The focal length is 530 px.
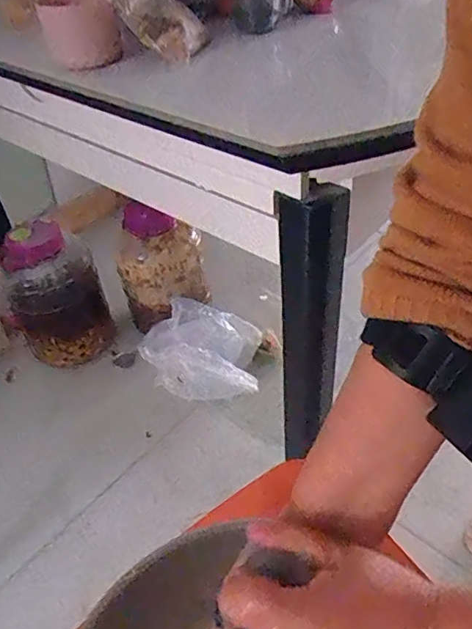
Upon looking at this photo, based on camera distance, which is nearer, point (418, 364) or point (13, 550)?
point (418, 364)

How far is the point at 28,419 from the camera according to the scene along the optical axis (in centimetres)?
122.2

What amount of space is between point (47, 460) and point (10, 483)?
0.080 meters

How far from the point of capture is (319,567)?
0.986 feet

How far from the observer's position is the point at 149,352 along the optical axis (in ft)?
3.553

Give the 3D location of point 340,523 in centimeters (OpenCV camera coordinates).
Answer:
(6.5, 13.0, 33.2)

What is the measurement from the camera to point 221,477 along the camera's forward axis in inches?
41.54

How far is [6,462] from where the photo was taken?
1137mm

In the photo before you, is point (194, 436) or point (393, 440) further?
point (194, 436)

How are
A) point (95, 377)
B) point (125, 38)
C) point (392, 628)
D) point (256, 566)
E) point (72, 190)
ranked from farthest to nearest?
1. point (72, 190)
2. point (95, 377)
3. point (125, 38)
4. point (256, 566)
5. point (392, 628)

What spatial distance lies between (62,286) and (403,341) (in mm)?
967

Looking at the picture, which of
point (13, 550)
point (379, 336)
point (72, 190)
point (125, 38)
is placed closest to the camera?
point (379, 336)

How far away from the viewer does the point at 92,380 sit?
4.256ft

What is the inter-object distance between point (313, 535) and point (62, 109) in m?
0.752

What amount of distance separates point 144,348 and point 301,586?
838 millimetres

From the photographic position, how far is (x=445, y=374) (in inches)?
12.06

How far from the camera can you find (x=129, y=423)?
46.49 inches

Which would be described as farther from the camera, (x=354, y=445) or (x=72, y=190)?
(x=72, y=190)

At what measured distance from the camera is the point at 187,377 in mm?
1058

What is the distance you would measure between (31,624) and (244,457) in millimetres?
454

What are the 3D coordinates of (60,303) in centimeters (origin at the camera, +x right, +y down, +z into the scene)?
(-38.8, -2.4, 118.7)

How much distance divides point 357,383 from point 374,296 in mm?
59

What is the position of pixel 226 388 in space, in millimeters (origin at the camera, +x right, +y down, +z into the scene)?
(-19, 149, 1079)
